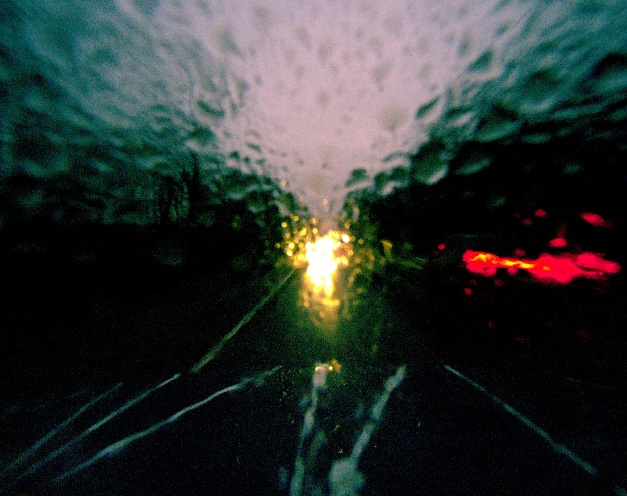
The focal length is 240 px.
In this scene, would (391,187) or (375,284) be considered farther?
(391,187)

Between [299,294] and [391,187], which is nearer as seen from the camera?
[299,294]

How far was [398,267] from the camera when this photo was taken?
14.5 meters

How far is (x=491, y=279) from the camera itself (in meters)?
3.83

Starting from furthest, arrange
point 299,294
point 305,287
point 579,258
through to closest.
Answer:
1. point 305,287
2. point 299,294
3. point 579,258

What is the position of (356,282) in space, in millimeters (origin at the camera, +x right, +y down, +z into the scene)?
(1704, 1362, 9505)

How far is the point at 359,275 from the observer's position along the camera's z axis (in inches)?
447

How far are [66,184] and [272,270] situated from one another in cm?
1040

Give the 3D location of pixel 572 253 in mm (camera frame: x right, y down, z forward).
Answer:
(3057, 59, 2743)

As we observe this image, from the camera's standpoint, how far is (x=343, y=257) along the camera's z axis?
74.9 ft

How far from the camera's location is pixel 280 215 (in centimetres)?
4218

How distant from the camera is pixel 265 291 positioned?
8684 millimetres

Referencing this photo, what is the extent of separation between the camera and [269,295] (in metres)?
7.94

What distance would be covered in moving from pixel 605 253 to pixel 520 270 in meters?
0.95

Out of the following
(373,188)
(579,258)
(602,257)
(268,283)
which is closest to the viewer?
(602,257)

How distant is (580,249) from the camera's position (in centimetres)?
270

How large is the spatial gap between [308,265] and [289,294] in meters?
9.24

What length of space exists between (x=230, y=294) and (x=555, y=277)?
28.1 ft

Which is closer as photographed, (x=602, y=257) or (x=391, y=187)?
(x=602, y=257)

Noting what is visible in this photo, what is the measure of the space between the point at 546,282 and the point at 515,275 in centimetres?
43

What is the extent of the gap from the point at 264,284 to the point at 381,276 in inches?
208

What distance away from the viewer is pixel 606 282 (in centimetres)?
229

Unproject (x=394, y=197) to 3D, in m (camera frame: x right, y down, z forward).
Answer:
(17.65, -11.05, 52.06)
